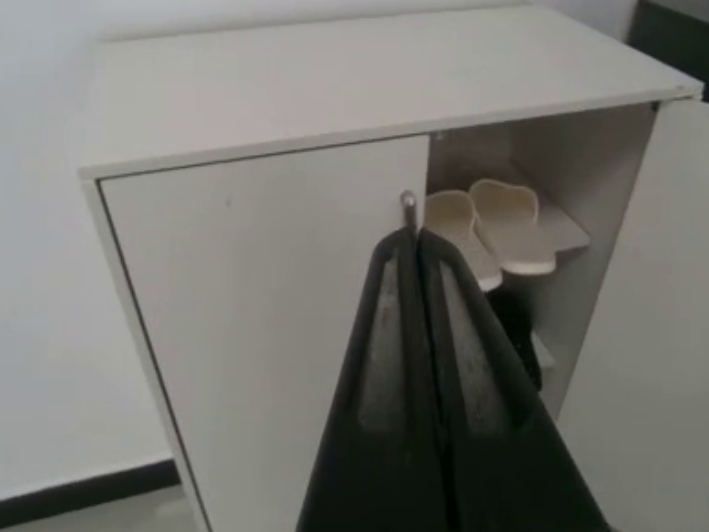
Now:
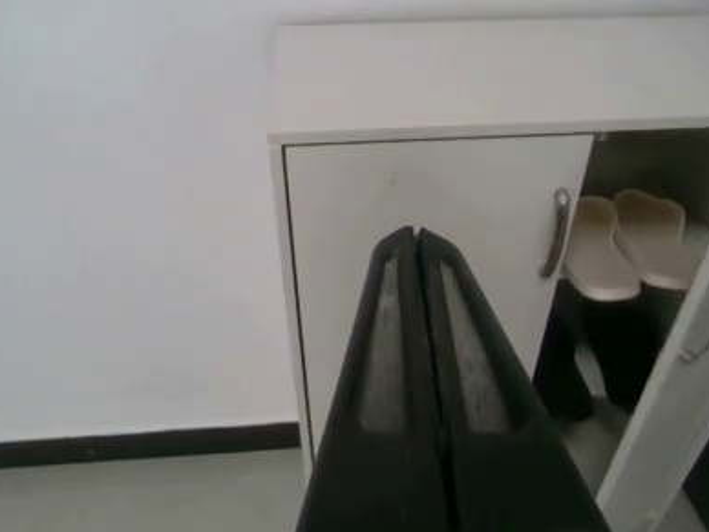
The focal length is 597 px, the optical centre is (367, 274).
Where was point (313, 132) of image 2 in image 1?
[130, 161]
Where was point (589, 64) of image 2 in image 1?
[423, 62]
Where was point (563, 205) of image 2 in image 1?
[411, 206]
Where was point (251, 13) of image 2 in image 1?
[67, 31]
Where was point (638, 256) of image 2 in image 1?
[498, 245]
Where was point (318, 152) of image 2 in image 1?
[140, 182]
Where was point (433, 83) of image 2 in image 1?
[265, 94]
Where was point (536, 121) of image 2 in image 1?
[369, 126]
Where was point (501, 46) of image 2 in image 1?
[337, 49]
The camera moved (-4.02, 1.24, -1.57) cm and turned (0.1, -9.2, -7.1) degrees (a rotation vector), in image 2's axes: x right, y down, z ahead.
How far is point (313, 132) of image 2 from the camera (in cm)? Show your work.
In image 1: (130, 161)
Lens distortion: small
Corrected for the turn = (130, 161) rotated by (-0.1, 9.2, 7.1) degrees = (250, 146)
Disparity in x = 250 - 313 = -63 px
Pixels from centre = 250 - 367 = -117 px
Depth = (focal length * move right - pixels from centre * move ahead) / disparity = (597 * (-4.02) - (-117) * (-1.57)) / (-63) = (-2399.94 - 183.69) / (-63) = -2583.63 / (-63) = 41.0 cm
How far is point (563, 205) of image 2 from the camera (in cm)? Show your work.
In image 1: (411, 206)
Lens distortion: small
Corrected for the turn = (411, 206) rotated by (-0.1, 9.2, 7.1) degrees = (517, 217)
Disparity in x = 517 - 563 = -46 px
Pixels from centre = 517 - 367 = 150 px
Depth = (focal length * move right - pixels from centre * move ahead) / disparity = (597 * (-4.02) - 150 * (-1.57)) / (-46) = (-2399.94 - (-235.5)) / (-46) = -2164.44 / (-46) = 47.1 cm
